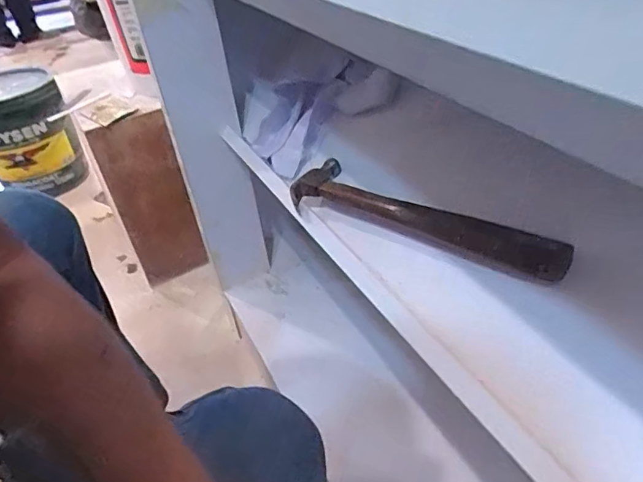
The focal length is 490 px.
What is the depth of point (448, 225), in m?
0.485
